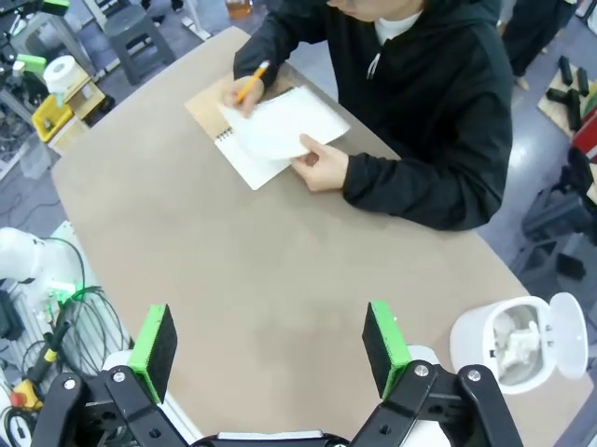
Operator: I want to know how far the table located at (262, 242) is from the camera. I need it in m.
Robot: It's 0.580 metres away.
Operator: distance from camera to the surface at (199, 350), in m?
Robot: I'd say 0.533 metres.
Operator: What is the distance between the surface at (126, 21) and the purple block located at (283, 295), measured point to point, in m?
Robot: I can't find the purple block in this picture.
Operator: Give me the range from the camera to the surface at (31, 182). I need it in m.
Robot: Depth: 1.744 metres.
